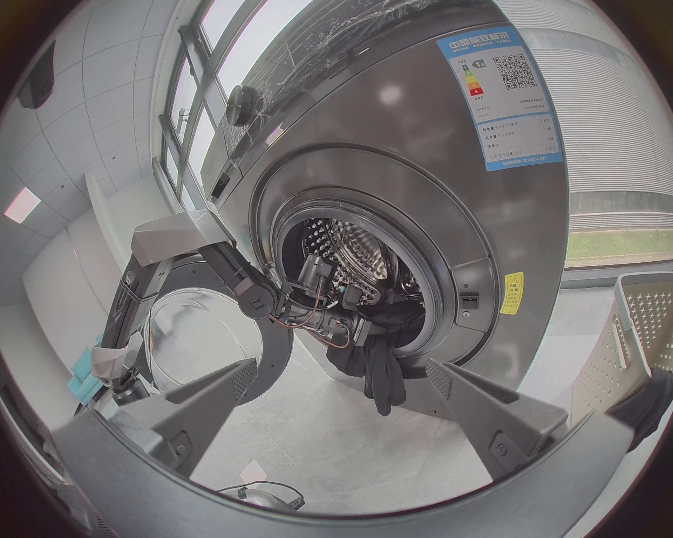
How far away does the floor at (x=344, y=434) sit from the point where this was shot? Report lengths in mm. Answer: 458 millimeters
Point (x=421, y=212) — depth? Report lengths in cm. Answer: 16.4 centimeters
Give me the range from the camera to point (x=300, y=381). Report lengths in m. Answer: 0.719 meters
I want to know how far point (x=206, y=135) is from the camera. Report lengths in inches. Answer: 51.7 inches
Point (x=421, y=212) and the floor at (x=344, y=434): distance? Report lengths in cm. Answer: 66.2 centimeters
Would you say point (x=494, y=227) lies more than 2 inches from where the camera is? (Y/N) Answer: Y
